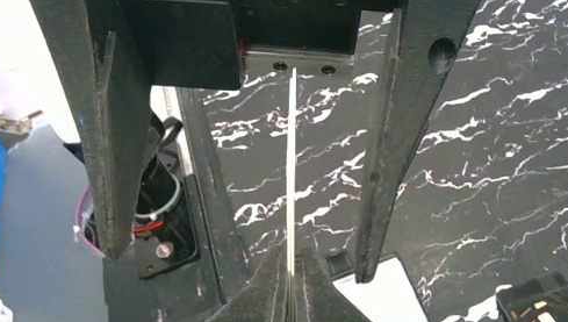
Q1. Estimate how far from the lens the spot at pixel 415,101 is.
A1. I'd estimate 14.8 cm.

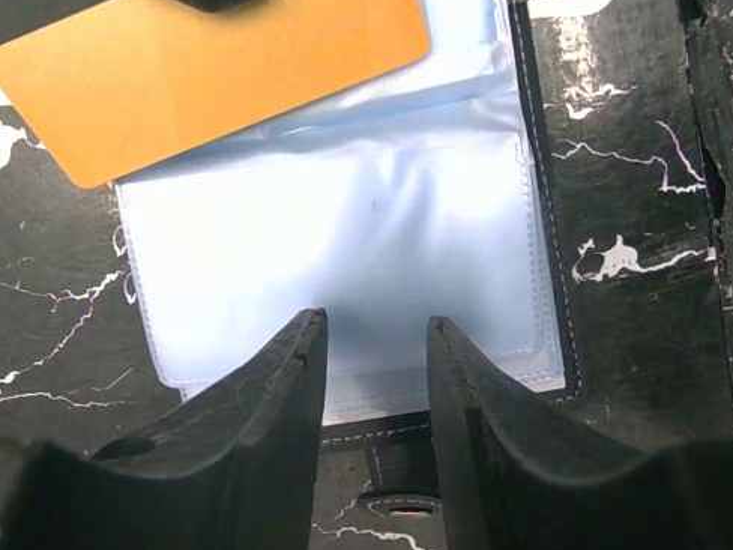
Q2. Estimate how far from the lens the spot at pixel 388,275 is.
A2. I'd estimate 15.5 cm.

